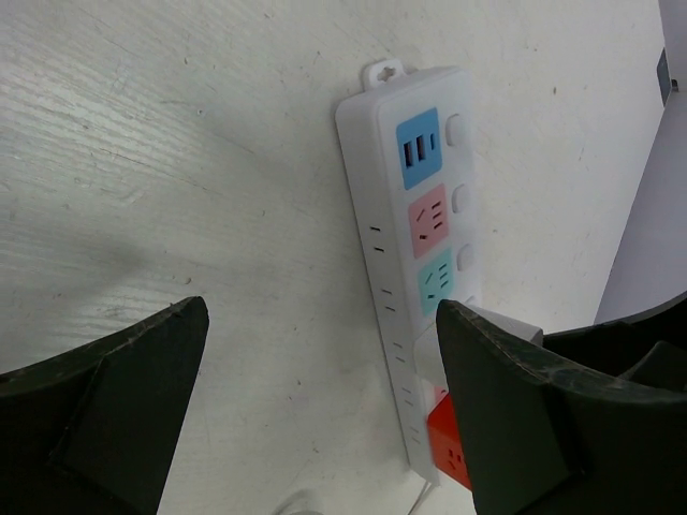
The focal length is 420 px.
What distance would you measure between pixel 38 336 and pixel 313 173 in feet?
0.446

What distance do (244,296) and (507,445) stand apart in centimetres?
14.2

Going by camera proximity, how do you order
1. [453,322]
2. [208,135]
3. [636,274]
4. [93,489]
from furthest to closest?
[636,274]
[208,135]
[453,322]
[93,489]

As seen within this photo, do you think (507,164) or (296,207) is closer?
(296,207)

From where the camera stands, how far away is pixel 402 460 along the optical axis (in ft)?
1.125

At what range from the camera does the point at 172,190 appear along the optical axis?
168mm

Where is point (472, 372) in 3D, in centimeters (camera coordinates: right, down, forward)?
(3.6, 2.9, 11.1)

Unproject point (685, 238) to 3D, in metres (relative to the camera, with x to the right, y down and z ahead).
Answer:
(0.535, -0.035, 0.636)

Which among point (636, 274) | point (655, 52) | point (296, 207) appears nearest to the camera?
point (296, 207)

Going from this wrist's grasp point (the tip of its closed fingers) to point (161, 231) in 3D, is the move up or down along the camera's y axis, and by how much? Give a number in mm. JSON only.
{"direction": "up", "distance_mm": 29}

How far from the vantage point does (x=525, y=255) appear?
1.362ft

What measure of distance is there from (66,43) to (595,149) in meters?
0.521

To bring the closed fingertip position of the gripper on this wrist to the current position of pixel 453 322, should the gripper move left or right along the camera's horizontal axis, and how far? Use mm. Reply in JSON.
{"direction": "right", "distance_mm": 42}

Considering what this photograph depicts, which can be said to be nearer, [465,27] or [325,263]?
[325,263]

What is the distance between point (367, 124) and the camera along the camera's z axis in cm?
19.4

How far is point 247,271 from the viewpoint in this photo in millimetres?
201

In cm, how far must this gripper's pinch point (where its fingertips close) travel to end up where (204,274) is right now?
6.5

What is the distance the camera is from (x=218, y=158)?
0.178 metres

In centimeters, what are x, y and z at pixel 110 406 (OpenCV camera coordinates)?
(-4.8, 3.1, 8.8)

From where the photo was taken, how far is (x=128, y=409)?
96 millimetres

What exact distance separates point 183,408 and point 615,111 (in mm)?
577

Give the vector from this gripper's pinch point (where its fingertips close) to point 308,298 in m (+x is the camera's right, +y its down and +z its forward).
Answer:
(-0.009, 0.004, 0.082)

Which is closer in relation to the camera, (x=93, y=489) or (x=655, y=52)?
(x=93, y=489)

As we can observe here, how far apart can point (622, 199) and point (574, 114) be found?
0.262m

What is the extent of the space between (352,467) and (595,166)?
438mm

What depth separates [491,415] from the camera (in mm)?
98

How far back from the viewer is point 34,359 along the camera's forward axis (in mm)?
149
